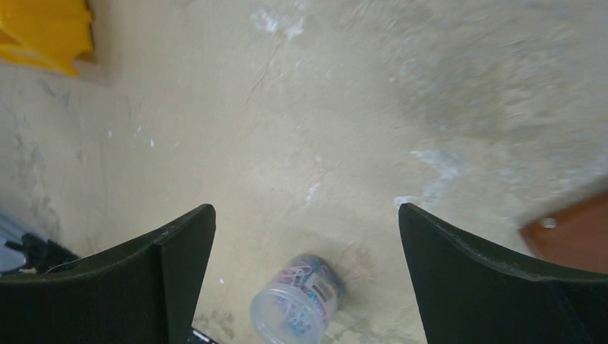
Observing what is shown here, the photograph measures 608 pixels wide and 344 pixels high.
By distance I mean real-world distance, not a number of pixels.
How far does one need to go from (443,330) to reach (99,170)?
42.4cm

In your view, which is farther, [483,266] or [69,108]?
[69,108]

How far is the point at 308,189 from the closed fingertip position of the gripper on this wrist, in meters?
0.103

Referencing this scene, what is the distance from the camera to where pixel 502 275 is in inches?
2.73

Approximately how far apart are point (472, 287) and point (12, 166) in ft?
2.207

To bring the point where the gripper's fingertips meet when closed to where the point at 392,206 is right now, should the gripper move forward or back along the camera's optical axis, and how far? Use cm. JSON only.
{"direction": "forward", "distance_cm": 7.4}

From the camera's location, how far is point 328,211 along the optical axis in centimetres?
25.0

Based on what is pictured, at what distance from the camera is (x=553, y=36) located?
0.158 metres

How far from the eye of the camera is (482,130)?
0.184m

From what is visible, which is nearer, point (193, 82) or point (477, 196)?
point (477, 196)

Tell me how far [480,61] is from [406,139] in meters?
0.061

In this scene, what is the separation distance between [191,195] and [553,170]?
0.299 m

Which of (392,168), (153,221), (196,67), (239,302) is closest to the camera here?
(392,168)

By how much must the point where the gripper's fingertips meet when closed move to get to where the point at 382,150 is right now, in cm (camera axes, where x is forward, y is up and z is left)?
(6.6, 3.3, -5.2)

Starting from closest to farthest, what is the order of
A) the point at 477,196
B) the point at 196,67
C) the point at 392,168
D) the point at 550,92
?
the point at 550,92 < the point at 477,196 < the point at 392,168 < the point at 196,67

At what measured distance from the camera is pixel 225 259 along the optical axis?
1.062 feet

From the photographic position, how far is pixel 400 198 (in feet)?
0.720

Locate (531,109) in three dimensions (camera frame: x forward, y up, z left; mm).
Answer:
(171, 38, -123)

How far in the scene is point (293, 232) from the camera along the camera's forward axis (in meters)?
0.272

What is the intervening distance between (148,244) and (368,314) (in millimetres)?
217

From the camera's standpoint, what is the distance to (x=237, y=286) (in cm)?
32.7

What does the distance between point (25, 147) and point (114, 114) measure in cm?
24.1

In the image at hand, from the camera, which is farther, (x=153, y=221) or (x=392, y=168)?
(x=153, y=221)

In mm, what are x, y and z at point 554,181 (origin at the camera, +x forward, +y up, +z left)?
(175, -3, -139)

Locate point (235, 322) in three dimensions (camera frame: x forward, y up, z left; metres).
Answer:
(0.347, -0.163, 0.083)

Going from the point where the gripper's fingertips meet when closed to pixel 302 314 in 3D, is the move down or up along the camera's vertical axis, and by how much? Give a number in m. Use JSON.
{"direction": "down", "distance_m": 0.086}

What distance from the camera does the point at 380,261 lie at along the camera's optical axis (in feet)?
0.790
